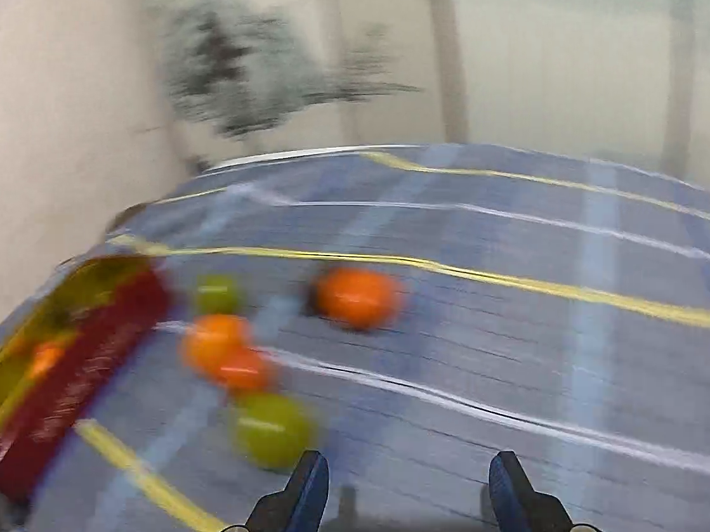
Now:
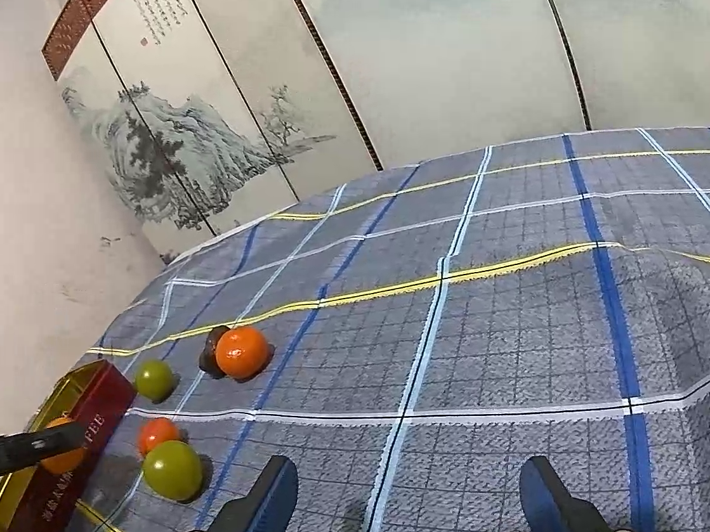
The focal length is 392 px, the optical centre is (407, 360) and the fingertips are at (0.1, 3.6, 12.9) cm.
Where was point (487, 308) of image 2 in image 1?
[633, 341]
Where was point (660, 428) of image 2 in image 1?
out of view
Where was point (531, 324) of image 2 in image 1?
[674, 371]
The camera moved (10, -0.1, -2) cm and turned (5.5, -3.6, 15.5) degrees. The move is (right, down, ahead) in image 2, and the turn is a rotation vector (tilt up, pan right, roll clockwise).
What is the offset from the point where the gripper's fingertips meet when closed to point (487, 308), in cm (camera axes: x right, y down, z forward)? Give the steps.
In image 1: (633, 341)
Lens distortion: too large to triangulate
Estimated depth ≈ 21.9 cm
Right of the camera = (x - centre x) × depth / focal length = (487 - 407) × 21.9 / 392 = 4.5 cm
Down from the camera = (y - centre y) × depth / focal length = (308 - 360) × 21.9 / 392 = -2.9 cm
From the fingertips = (right, down, depth) - fingertips = (4.5, -2.9, 21.9) - (0.1, 3.6, 12.9) = (4.4, -6.5, 9.0) cm
Is that point where the fingertips would close? no
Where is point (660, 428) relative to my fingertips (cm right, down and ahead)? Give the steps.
In image 1: out of view, so can't triangulate
Estimated depth ≈ 12.6 cm
Right of the camera ≈ 9.7 cm
Down from the camera ≈ 2.7 cm
From the fingertips = (right, down, depth) - fingertips = (9.7, 2.7, 12.6) - (0.1, 3.6, 12.9) = (9.6, -0.9, -0.3) cm
Is that point where the fingertips would close? no
